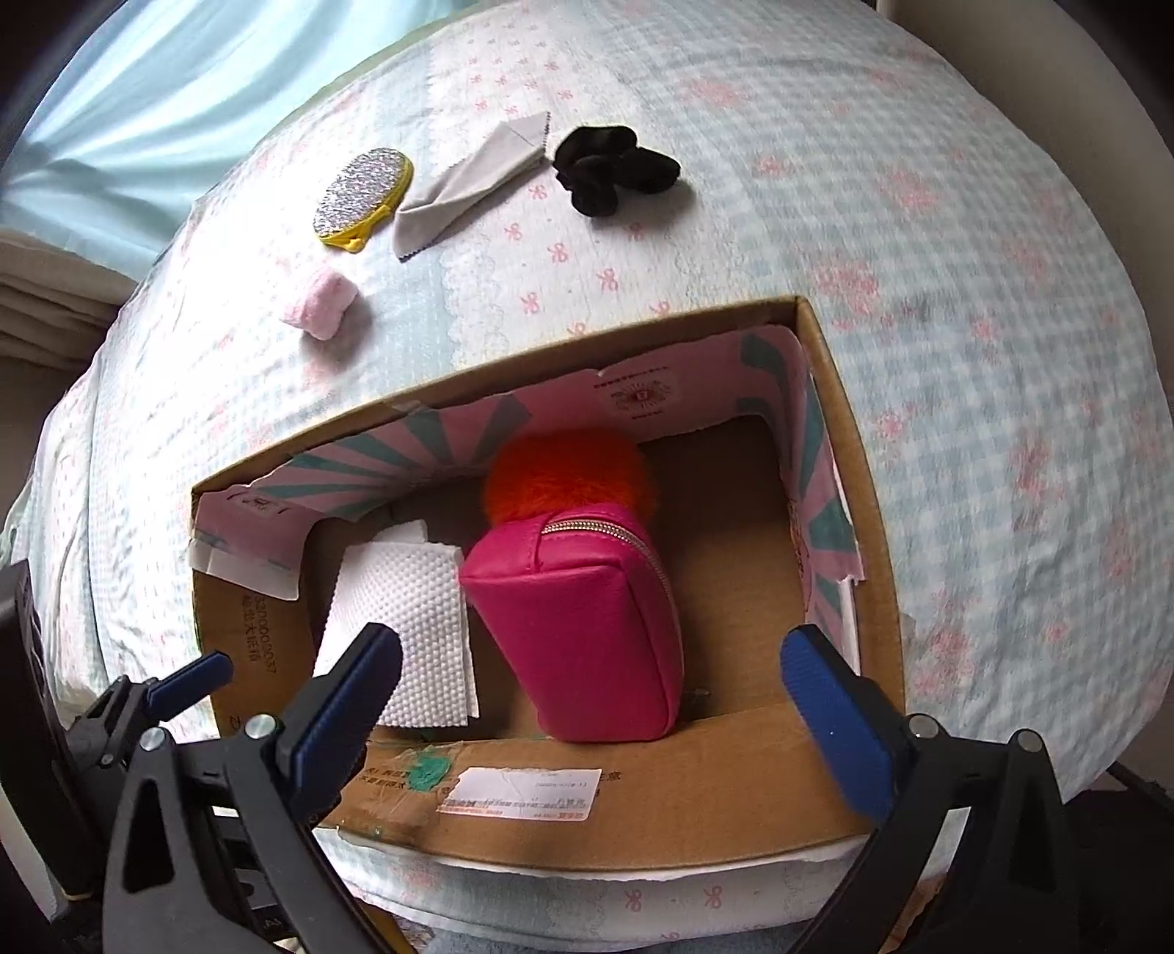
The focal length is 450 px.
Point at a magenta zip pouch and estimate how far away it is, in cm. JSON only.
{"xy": [587, 624], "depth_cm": 14.3}
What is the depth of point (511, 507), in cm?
17.4
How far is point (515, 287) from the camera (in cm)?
24.6
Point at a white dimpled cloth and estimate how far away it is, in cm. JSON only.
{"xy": [411, 594], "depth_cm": 19.0}
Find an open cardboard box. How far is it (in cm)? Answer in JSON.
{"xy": [844, 411], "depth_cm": 10.4}
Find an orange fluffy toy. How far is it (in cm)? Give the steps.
Location: (565, 470)
Opposite edges: (486, 479), (650, 474)
Span in pixels = sqrt((650 - 486)^2 + (479 - 474)^2) = 164 px
Actual span: about 6.7 cm
Depth = focal length * actual span / span in pixels = 450 * 6.7 / 164 = 18.4 cm
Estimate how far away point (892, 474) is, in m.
0.181
